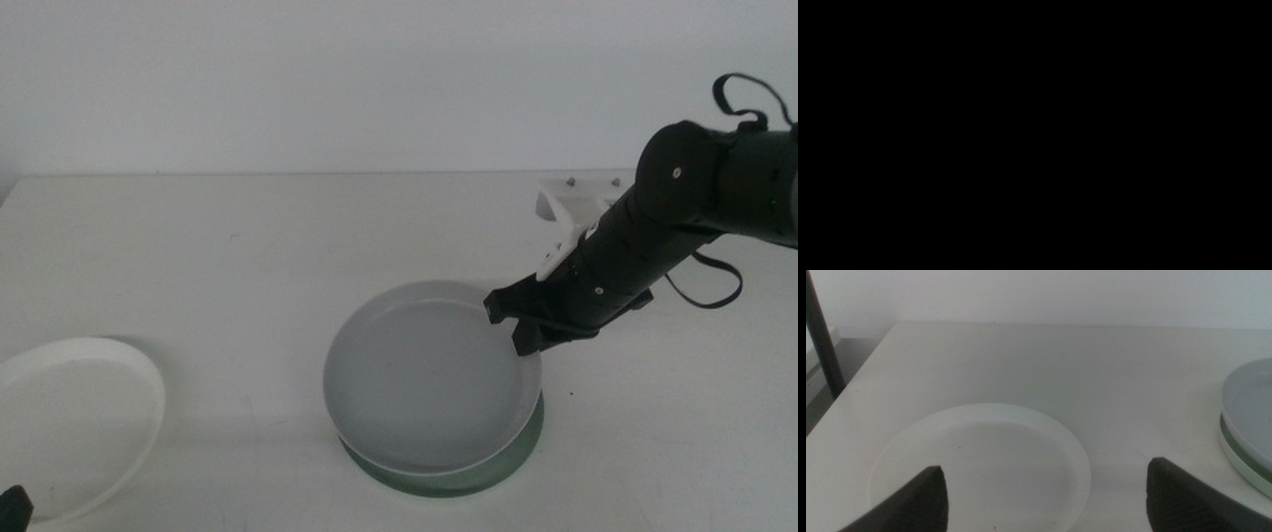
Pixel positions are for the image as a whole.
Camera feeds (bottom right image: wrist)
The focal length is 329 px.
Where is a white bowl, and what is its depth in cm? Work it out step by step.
Location: (981, 463)
Opposite edges: (874, 467), (1089, 467)
Apparent span = 1089 - 874 = 215 px
True span ≈ 20.0 cm
Distance from the camera = focal length × true span / apparent span = 329 × 20.0 / 215 = 30.6 cm
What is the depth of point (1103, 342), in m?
0.59
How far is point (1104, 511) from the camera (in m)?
0.29
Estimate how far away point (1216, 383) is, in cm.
48.4
